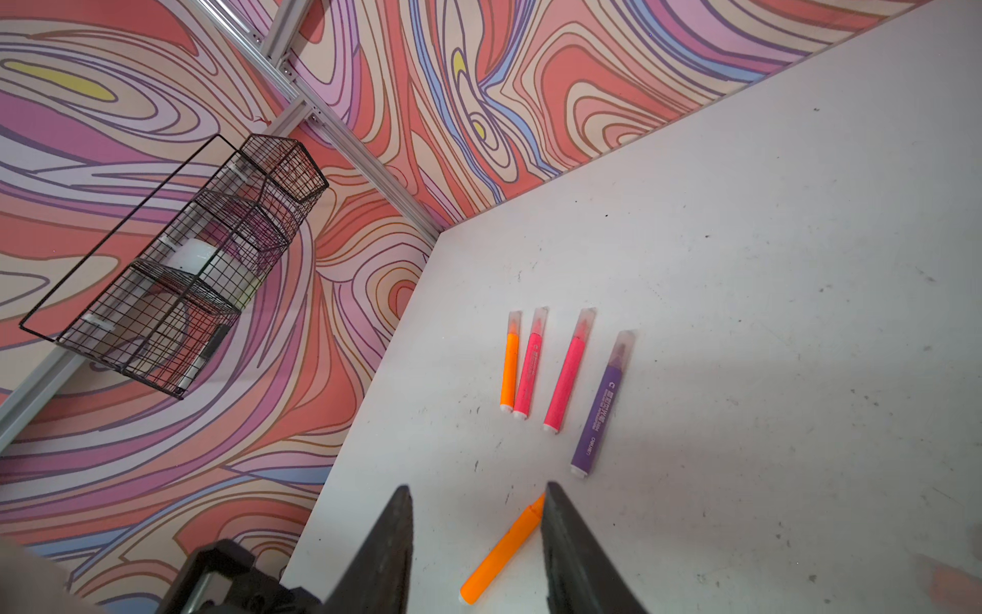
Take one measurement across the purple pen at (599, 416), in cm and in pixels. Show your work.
Physical size ≈ 14.4 cm
Edges: (578, 476), (630, 330)
Size in pixels = √((630 − 578)² + (476 − 330)²) = 155 px
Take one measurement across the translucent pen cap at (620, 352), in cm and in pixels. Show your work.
Physical size ≈ 4.1 cm
Edges: (616, 367), (628, 330)
Size in pixels = √((628 − 616)² + (367 − 330)²) = 39 px
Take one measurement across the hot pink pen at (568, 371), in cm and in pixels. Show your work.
Physical size ≈ 13.8 cm
Edges: (550, 431), (588, 308)
Size in pixels = √((588 − 550)² + (431 − 308)²) = 129 px
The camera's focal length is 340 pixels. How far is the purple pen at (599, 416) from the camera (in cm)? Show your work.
Distance from the camera = focal length × physical size ÷ size in pixels = 340 × 14.4 ÷ 155 = 31.6 cm
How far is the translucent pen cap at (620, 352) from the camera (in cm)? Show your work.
Distance from the camera = focal length × physical size ÷ size in pixels = 340 × 4.1 ÷ 39 = 35.7 cm
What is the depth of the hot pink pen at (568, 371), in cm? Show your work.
Distance from the camera = focal length × physical size ÷ size in pixels = 340 × 13.8 ÷ 129 = 36.4 cm
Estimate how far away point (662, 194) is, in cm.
43.3
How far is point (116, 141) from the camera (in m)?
0.50
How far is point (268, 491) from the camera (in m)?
0.58
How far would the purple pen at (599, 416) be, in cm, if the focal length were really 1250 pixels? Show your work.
Distance from the camera = focal length × physical size ÷ size in pixels = 1250 × 14.4 ÷ 155 = 116.1 cm
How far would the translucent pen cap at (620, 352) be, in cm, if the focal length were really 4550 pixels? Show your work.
Distance from the camera = focal length × physical size ÷ size in pixels = 4550 × 4.1 ÷ 39 = 478.3 cm
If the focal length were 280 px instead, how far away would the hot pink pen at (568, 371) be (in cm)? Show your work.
Distance from the camera = focal length × physical size ÷ size in pixels = 280 × 13.8 ÷ 129 = 30.0 cm
